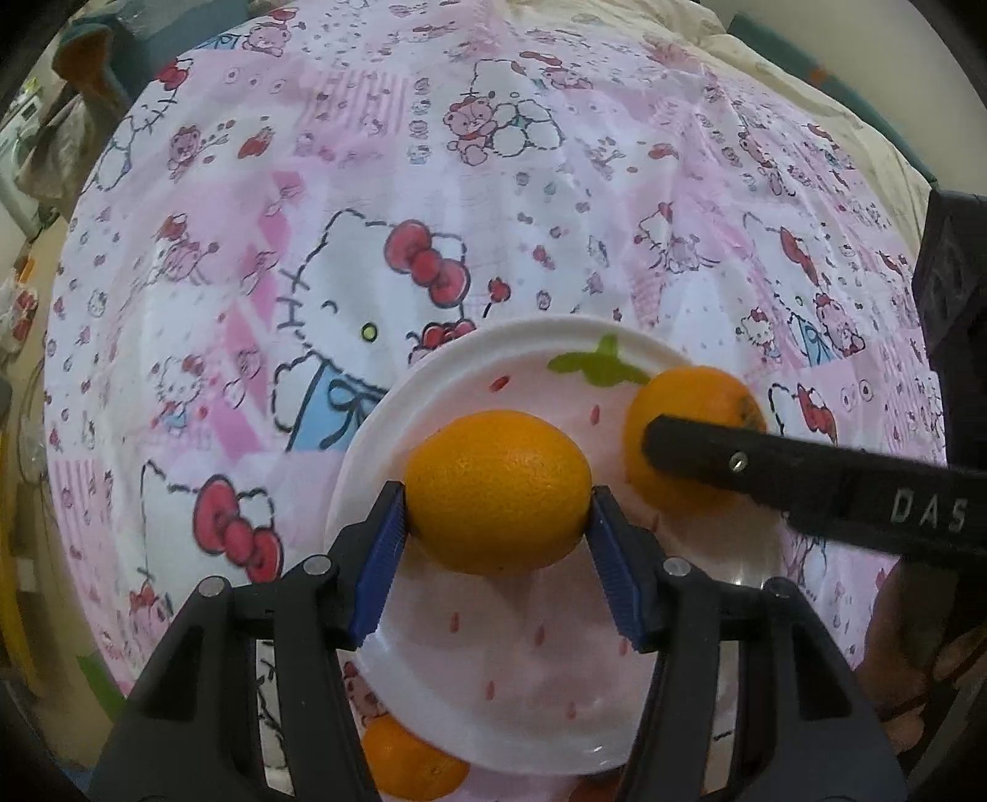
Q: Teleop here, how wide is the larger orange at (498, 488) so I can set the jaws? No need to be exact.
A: 5 cm.
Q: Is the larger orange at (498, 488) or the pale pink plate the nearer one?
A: The larger orange.
